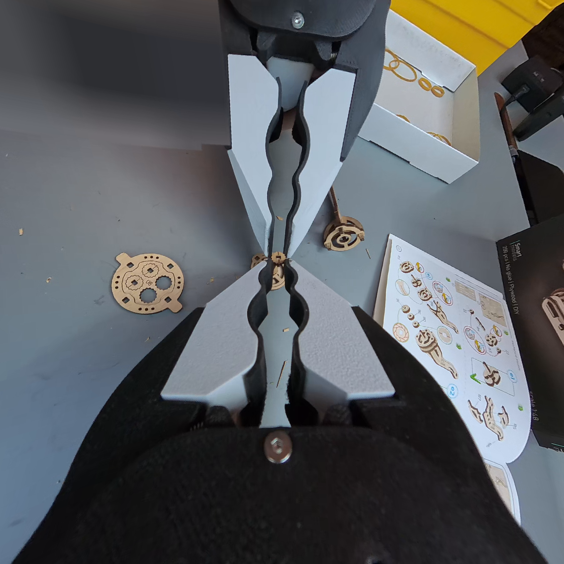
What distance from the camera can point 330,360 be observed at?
73 mm

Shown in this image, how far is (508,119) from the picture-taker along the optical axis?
1.201ft

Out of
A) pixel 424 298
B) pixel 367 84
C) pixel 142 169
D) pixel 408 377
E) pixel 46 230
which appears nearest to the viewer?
pixel 408 377

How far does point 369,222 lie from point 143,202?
192mm

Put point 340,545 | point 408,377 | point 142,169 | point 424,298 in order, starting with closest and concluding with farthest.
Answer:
point 340,545
point 408,377
point 142,169
point 424,298

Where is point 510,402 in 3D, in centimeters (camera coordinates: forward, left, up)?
(18.6, -18.0, -9.5)

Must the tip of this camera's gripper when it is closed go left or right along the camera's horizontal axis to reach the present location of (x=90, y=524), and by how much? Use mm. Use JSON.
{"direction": "left", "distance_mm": 31}

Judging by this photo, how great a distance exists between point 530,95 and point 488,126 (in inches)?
5.29

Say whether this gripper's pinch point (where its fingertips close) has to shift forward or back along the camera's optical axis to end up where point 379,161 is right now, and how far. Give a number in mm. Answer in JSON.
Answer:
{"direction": "forward", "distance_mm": 103}

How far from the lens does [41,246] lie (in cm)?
14.4

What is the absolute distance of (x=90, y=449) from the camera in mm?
53

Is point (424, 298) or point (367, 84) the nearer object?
point (367, 84)

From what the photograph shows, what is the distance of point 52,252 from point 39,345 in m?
0.06

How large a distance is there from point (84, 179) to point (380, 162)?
26.6 centimetres

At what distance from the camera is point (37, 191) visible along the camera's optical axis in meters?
0.15

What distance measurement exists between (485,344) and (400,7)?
0.41 meters

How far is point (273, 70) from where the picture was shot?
135 mm

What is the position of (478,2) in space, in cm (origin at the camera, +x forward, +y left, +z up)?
(27.9, -23.2, 33.0)

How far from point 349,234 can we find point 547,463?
257mm

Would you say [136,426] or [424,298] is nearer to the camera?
[136,426]

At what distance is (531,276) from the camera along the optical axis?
229 mm

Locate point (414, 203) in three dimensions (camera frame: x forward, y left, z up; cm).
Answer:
(25.2, -14.1, 8.3)

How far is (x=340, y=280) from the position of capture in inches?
7.80

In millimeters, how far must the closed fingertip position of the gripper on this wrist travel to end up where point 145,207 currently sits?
106

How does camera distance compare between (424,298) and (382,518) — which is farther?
(424,298)

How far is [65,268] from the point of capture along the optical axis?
144mm

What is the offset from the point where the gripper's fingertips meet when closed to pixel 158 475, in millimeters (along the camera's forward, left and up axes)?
(-107, 23, -51)
